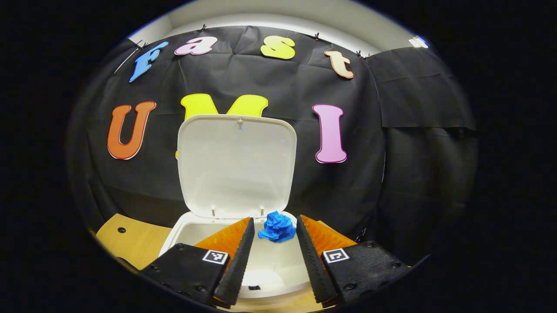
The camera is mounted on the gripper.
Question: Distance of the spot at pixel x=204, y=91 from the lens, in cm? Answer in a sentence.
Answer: The spot at pixel x=204, y=91 appears at a camera distance of 41.4 cm.

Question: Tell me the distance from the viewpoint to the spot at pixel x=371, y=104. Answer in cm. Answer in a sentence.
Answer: From the lens, the spot at pixel x=371, y=104 is about 63.0 cm away.

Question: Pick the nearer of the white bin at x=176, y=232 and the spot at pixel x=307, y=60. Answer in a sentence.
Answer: Of the white bin at x=176, y=232 and the spot at pixel x=307, y=60, the lower depth value goes to the white bin at x=176, y=232.

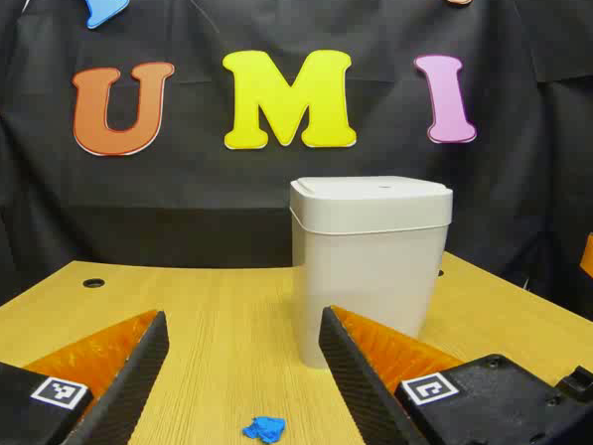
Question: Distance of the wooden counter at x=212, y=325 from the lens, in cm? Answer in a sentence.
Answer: The wooden counter at x=212, y=325 appears at a camera distance of 50.1 cm.

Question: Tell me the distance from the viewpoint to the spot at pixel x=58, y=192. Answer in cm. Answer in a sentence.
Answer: From the lens, the spot at pixel x=58, y=192 is about 62.4 cm away.

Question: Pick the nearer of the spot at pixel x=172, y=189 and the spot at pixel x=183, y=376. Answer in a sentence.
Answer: Of the spot at pixel x=172, y=189 and the spot at pixel x=183, y=376, the lower depth value goes to the spot at pixel x=183, y=376.

